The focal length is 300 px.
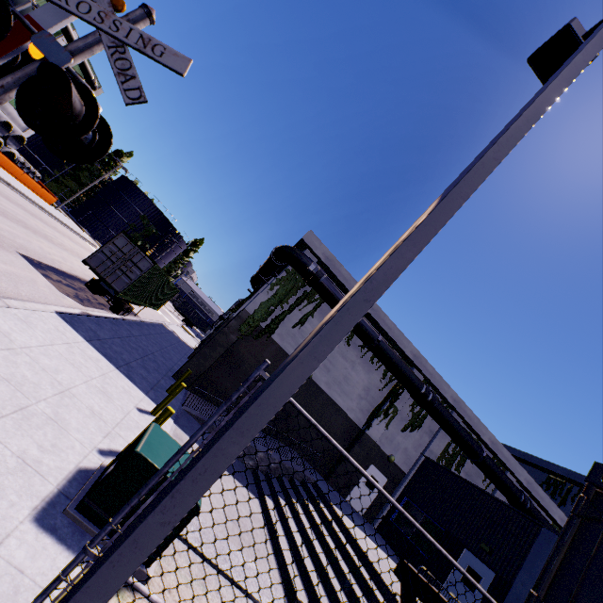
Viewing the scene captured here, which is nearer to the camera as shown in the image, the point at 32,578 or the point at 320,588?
the point at 32,578

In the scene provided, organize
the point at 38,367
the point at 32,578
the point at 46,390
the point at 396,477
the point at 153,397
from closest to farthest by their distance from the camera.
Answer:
the point at 32,578
the point at 46,390
the point at 38,367
the point at 153,397
the point at 396,477

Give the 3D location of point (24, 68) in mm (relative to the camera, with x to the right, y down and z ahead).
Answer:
(-3065, -2585, 3342)

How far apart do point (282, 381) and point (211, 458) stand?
664mm

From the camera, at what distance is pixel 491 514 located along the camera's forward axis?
44.6ft

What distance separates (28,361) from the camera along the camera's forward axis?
606 centimetres

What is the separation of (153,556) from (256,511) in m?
6.21

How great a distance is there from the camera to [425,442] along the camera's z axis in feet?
61.9

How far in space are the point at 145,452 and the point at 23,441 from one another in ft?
5.74

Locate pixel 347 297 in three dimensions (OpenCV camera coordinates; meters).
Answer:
(0.37, -0.03, 2.44)

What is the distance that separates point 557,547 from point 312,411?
52.7ft

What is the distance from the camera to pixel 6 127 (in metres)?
28.7

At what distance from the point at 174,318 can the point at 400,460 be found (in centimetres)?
4706

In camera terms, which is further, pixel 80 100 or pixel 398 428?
pixel 398 428

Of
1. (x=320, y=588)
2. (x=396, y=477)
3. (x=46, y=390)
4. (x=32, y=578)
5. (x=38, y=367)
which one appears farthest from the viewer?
(x=396, y=477)

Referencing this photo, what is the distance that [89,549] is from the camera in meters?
1.98

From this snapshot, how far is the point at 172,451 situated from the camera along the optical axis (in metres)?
5.11

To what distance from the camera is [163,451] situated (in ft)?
15.8

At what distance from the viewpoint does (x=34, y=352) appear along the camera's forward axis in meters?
6.49

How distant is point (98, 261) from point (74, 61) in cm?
1304

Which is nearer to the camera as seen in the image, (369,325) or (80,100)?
(80,100)

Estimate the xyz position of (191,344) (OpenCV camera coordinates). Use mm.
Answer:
(-13675, 5341, 37562)

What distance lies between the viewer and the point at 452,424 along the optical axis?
18.0 meters
